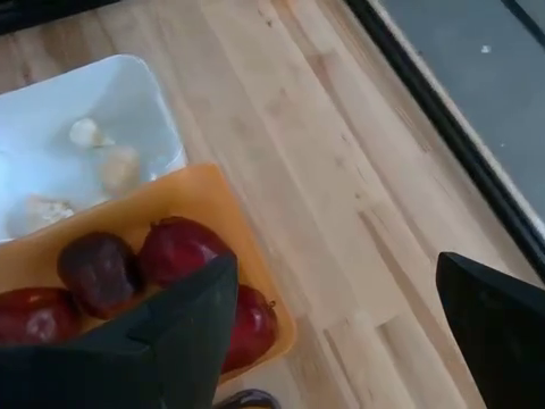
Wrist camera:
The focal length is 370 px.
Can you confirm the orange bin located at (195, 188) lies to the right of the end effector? no
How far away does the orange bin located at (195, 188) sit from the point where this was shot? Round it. The depth is 36 cm.
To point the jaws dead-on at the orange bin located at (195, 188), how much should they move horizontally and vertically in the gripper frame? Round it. You'd move 12 cm left and 5 cm down.
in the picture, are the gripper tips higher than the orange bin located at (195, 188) No.
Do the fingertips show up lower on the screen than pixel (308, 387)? No.
